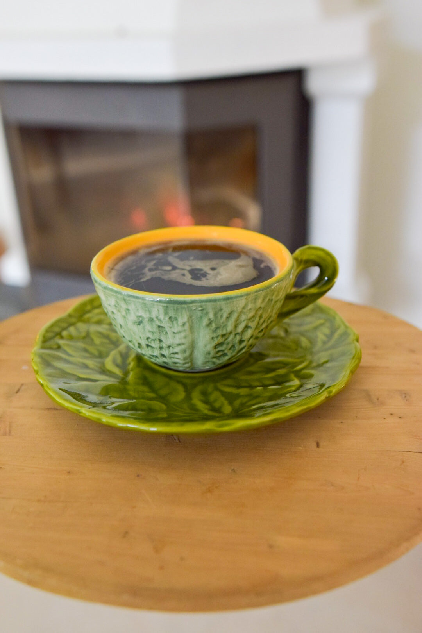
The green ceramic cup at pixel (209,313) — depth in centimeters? 41.2 cm, roughly.
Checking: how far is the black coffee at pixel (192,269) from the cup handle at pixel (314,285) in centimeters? ~6.9 cm
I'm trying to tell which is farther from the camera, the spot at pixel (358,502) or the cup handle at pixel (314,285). the cup handle at pixel (314,285)
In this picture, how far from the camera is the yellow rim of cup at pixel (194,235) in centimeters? Roughly 49.5 cm from the viewpoint.
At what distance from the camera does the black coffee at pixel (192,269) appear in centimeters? Approximately 45.5 cm.
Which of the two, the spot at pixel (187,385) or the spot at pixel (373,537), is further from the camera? Farther: the spot at pixel (187,385)
